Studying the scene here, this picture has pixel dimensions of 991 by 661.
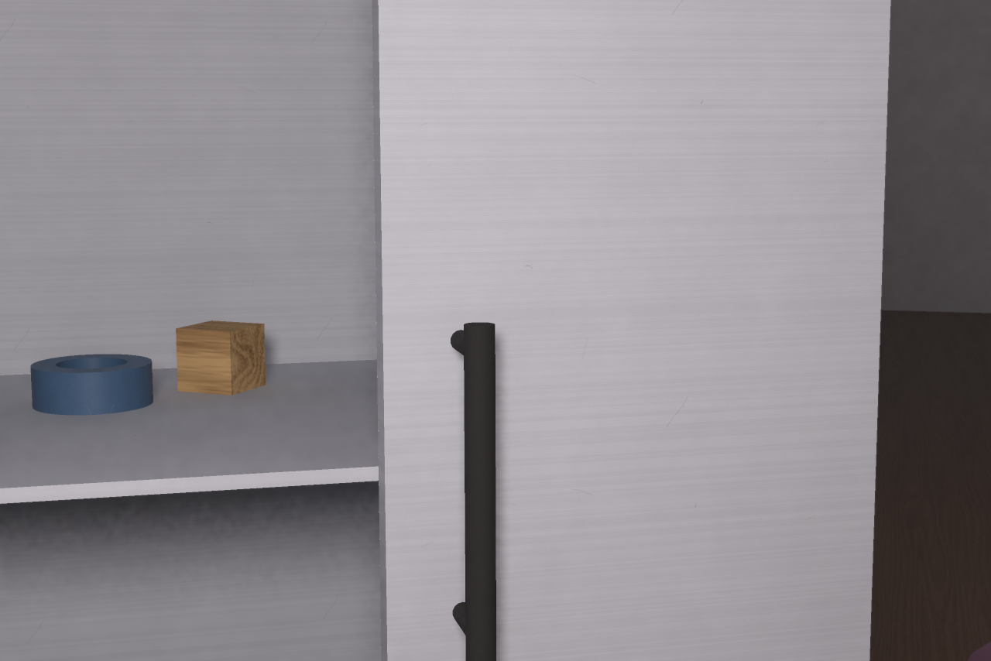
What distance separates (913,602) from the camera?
137.7 cm

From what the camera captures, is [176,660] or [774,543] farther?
[176,660]

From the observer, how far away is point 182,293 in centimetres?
80.4

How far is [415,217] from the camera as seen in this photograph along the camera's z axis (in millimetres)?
557

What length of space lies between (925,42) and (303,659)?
2781 mm

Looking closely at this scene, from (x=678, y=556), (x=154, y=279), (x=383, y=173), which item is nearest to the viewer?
(x=383, y=173)

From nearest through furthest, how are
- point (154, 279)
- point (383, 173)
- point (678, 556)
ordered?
point (383, 173)
point (678, 556)
point (154, 279)

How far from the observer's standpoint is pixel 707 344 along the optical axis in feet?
1.939

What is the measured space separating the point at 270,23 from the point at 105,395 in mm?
226

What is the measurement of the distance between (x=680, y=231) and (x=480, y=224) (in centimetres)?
7.8

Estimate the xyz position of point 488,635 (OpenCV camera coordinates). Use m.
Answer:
(-0.003, 0.108, 0.548)

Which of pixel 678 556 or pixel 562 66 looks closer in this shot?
pixel 562 66

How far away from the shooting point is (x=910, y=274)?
3378 mm

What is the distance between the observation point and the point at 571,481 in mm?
585

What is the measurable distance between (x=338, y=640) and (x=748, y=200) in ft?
1.275

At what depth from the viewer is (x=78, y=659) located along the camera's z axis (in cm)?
81.7

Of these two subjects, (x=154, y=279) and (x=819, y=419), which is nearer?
(x=819, y=419)

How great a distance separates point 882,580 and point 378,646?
2.384ft

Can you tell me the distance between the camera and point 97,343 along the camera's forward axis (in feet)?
2.615

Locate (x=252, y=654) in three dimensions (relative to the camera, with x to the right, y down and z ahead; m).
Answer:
(-0.133, 0.176, 0.839)

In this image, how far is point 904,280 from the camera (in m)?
3.382

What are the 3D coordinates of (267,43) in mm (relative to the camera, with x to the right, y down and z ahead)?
(-118, -148, 797)

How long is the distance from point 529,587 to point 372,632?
28.8 centimetres
